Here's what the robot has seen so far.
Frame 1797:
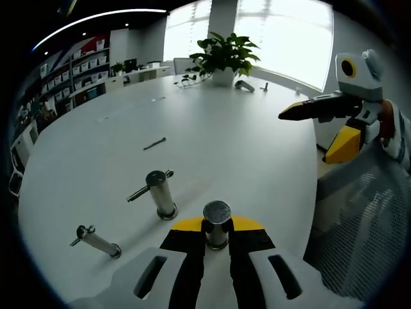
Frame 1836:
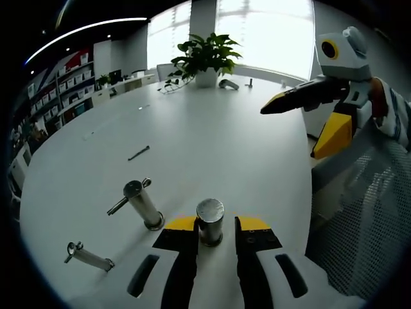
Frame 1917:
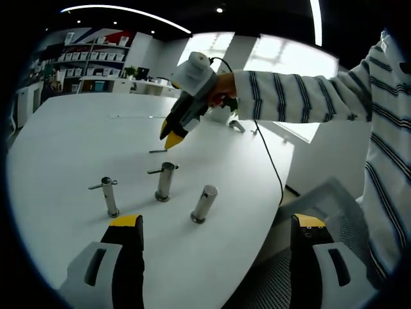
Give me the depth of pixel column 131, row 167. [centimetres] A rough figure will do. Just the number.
24
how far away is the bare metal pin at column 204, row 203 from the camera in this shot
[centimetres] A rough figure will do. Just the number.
18
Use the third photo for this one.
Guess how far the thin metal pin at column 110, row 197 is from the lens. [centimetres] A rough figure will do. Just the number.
12
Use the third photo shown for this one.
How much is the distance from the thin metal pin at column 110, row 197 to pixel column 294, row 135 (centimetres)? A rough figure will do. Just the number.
255
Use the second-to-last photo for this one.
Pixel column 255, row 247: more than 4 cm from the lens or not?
Yes
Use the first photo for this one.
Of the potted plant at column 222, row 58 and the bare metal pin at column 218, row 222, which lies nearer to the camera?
bare metal pin
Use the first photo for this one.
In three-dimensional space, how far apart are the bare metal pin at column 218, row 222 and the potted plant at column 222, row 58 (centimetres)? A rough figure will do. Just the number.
84
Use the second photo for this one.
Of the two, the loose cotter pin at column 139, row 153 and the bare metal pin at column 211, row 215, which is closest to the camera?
bare metal pin
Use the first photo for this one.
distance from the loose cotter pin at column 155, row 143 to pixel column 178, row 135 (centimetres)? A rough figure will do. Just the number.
6
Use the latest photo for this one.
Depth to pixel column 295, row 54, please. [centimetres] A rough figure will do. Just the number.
173
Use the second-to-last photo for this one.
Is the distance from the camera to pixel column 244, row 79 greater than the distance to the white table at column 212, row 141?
Yes
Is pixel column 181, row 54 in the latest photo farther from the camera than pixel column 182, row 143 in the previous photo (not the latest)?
Yes
